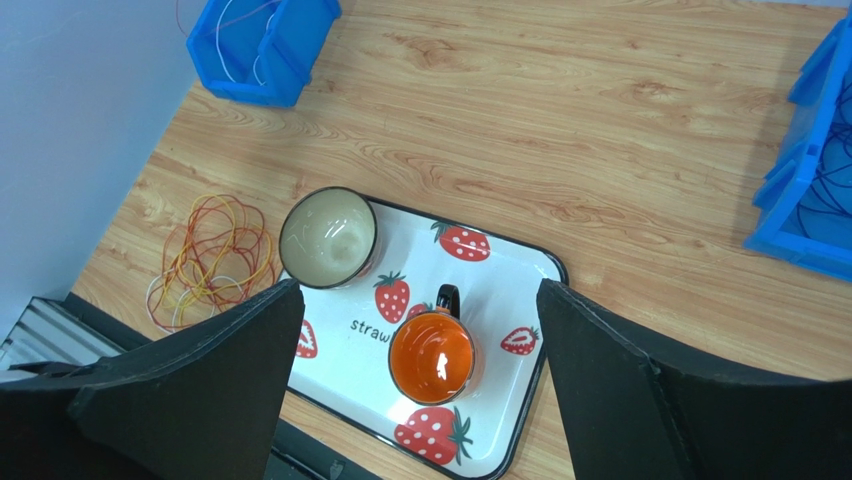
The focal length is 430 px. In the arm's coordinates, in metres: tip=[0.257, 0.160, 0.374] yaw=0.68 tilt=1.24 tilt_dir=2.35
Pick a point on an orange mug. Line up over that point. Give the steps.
Orange mug: at (436, 360)
Where the gripper would land: (510, 361)
Gap right in the image ~ -0.081 m
Gap up in the image ~ 0.002 m
Image right, in the arm's axes = (cos(yaw), sin(yaw)) = (cos(0.68), sin(0.68)) = (0.778, 0.629)
Image up, in the arm's axes = (-sin(yaw), cos(yaw)) = (-0.629, 0.778)
Move = gap right * image right + gap up * image up = -0.081 * (0.778, 0.629) + 0.002 * (-0.629, 0.778) = (-0.064, -0.049) m
New position = tip + move = (0.257, 0.160) + (-0.064, -0.049) = (0.193, 0.111) m
Length of the move = sqrt((-0.064)**2 + (-0.049)**2) = 0.081 m
Lined up before moving (within 0.02 m)? 0.081 >= 0.02, so no
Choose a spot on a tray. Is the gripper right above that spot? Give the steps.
Tray: at (338, 375)
Where the gripper would land: (510, 361)
Gap right in the image ~ -0.209 m
Gap up in the image ~ -0.012 m
Image right, in the arm's axes = (cos(yaw), sin(yaw)) = (cos(0.68), sin(0.68)) = (0.778, 0.629)
Image up, in the arm's axes = (-sin(yaw), cos(yaw)) = (-0.629, 0.778)
Move = gap right * image right + gap up * image up = -0.209 * (0.778, 0.629) + (-0.012) * (-0.629, 0.778) = (-0.155, -0.141) m
New position = tip + move = (0.257, 0.160) + (-0.155, -0.141) = (0.102, 0.019) m
Length of the move = sqrt((-0.155)**2 + (-0.141)**2) = 0.210 m
Lined up (within 0.02 m)? 0.210 >= 0.02, so no
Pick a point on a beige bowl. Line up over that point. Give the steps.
Beige bowl: at (329, 230)
Where the gripper would land: (510, 361)
Gap right in the image ~ -0.221 m
Gap up in the image ~ 0.170 m
Image right, in the arm's axes = (cos(yaw), sin(yaw)) = (cos(0.68), sin(0.68)) = (0.778, 0.629)
Image up, in the arm's axes = (-sin(yaw), cos(yaw)) = (-0.629, 0.778)
Move = gap right * image right + gap up * image up = -0.221 * (0.778, 0.629) + 0.170 * (-0.629, 0.778) = (-0.279, -0.007) m
New position = tip + move = (0.257, 0.160) + (-0.279, -0.007) = (-0.022, 0.153) m
Length of the move = sqrt((-0.279)**2 + (-0.007)**2) = 0.279 m
Lined up before moving (within 0.02 m)? 0.279 >= 0.02, so no
